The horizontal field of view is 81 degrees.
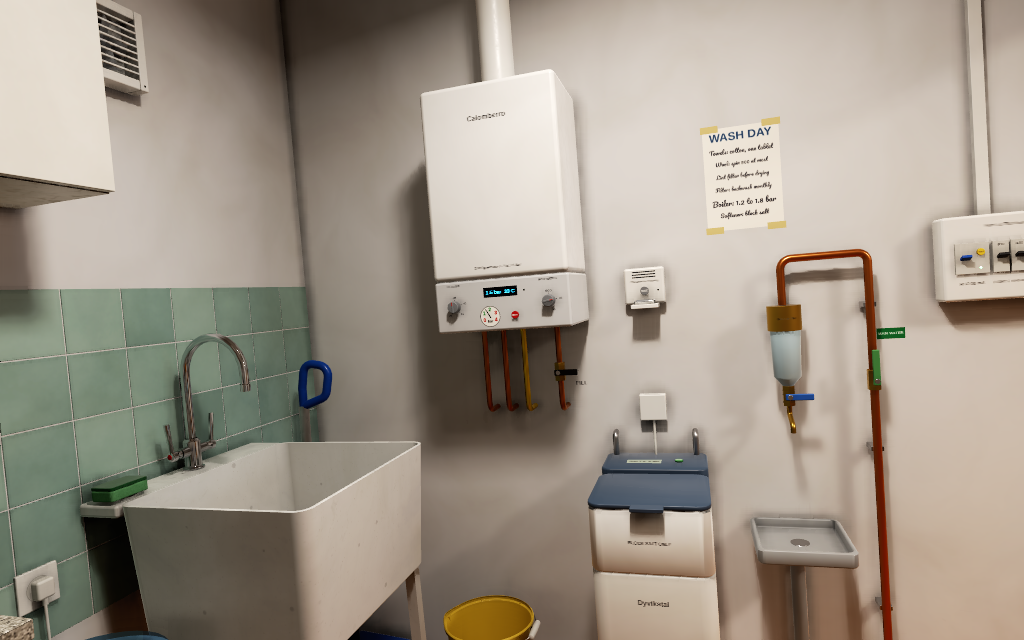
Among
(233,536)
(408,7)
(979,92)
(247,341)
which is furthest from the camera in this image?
(408,7)

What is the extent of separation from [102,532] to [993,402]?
2.282 meters

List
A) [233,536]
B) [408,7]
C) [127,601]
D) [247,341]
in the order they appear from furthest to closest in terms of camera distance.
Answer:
1. [408,7]
2. [247,341]
3. [127,601]
4. [233,536]

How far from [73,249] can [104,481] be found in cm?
54.8

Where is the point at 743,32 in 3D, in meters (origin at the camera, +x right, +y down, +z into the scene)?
(0.670, -0.832, 1.740)

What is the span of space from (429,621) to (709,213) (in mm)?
1688

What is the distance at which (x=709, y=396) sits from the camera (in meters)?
1.826

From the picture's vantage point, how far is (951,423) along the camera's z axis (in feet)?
5.408

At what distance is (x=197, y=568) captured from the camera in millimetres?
1281

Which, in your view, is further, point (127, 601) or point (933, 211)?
point (933, 211)

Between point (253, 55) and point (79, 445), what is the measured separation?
53.06 inches

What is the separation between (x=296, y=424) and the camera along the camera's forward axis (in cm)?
211.0

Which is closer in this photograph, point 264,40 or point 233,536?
point 233,536

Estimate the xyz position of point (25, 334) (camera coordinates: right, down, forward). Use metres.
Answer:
(-1.032, 0.031, 1.275)

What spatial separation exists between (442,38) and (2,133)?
1333 millimetres

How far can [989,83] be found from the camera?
1578mm

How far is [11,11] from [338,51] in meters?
1.191

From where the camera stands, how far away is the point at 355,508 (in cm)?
136.6

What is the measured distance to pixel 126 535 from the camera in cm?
146.7

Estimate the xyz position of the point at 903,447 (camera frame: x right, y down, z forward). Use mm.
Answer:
(1097, 357, 1685)

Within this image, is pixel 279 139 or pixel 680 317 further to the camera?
pixel 279 139

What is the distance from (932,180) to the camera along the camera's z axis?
162.8 centimetres

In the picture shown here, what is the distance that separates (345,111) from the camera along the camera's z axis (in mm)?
2122
